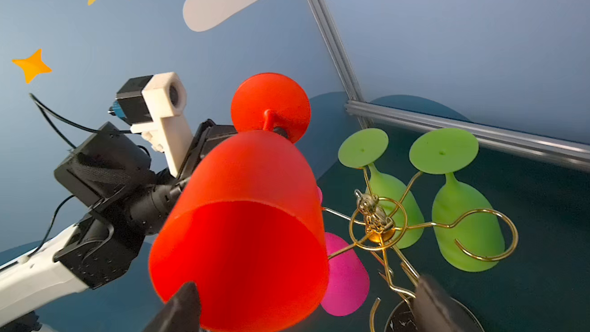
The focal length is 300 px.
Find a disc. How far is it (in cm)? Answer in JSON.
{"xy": [272, 91], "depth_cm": 27.5}
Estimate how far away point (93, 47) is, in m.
0.636
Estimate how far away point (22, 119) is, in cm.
59.5
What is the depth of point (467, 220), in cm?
38.0
